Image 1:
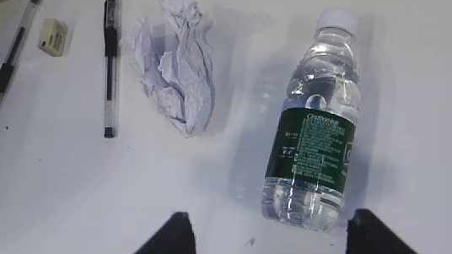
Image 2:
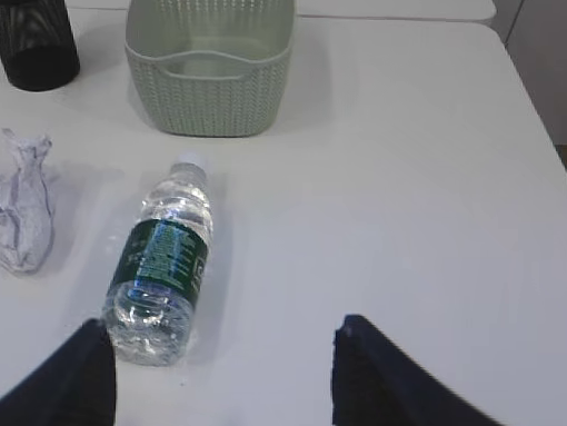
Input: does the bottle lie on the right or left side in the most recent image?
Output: Left.
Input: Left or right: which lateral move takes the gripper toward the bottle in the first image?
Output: Right.
